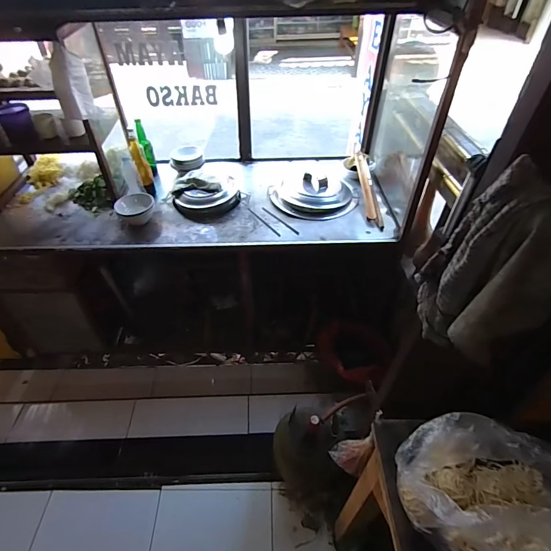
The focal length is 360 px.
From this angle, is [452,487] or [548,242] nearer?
[548,242]

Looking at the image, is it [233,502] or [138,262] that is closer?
[233,502]

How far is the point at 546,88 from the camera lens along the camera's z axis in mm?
413

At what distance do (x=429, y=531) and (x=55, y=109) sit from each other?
175.8cm

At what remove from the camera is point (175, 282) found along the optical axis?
211.4 cm

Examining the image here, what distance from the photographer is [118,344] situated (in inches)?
77.21

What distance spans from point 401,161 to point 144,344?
1.700m

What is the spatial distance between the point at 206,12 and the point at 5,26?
66.9cm

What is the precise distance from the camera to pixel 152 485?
132.8 centimetres

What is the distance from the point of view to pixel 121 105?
160.9 centimetres

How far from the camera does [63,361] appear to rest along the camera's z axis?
6.591ft

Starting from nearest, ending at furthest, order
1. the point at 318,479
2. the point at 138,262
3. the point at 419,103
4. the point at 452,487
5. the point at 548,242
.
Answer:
the point at 548,242, the point at 452,487, the point at 318,479, the point at 419,103, the point at 138,262

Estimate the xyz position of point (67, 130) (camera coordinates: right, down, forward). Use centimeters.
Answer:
(-83.8, -58.3, 137.3)

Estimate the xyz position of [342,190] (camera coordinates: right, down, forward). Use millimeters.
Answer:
(298, -392, 1631)

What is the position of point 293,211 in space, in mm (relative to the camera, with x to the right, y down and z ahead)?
(71, -282, 1552)

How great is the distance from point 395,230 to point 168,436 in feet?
4.206

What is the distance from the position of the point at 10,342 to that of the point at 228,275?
3.903ft

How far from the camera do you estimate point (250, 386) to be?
1840mm

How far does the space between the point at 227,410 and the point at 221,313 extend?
2.135ft

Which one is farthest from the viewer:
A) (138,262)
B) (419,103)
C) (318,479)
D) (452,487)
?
(138,262)

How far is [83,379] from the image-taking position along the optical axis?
1.810 meters

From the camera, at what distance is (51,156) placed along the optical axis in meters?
1.722

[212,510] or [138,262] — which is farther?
[138,262]
